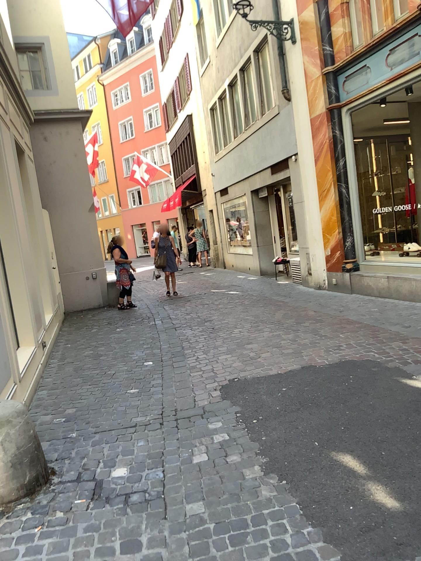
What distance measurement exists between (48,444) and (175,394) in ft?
3.68

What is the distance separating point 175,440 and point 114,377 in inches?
66.8

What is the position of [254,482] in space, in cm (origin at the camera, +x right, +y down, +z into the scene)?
(22, 105, 244)

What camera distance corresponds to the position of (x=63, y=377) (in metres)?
4.72

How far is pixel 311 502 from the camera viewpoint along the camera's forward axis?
2.19 m

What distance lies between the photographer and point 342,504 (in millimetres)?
2146

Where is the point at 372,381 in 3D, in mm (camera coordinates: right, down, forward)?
(1220, 775, 3559)

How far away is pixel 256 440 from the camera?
9.48 feet

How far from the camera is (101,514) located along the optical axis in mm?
2326

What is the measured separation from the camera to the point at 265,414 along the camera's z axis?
3.25 metres

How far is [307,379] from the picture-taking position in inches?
150

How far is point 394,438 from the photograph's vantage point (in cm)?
267

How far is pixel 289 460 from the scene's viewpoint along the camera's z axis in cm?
259

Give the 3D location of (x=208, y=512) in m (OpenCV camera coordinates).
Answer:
(-0.01, 1.12, 2.25)

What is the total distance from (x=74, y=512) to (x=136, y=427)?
39.1 inches
